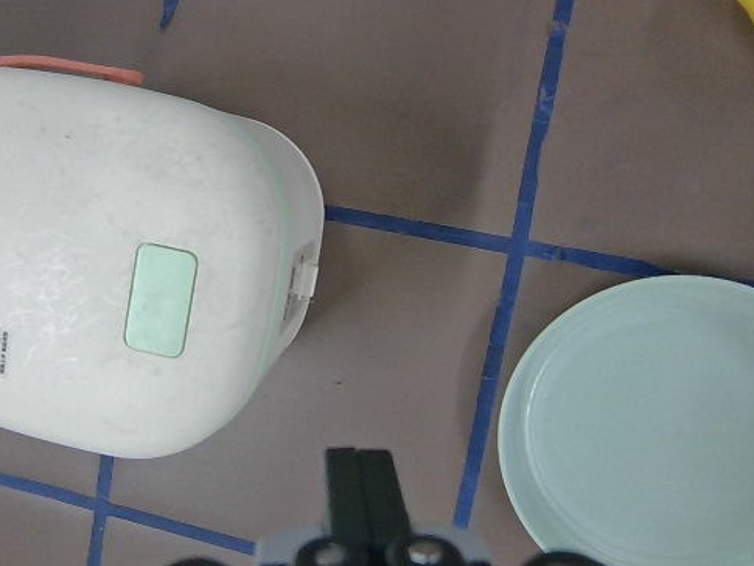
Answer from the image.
In the real world, how long is the button near (160, 300)? Around 45 millimeters
For a two-finger grasp, how wide is the button near (160, 300)? Around 26 millimeters
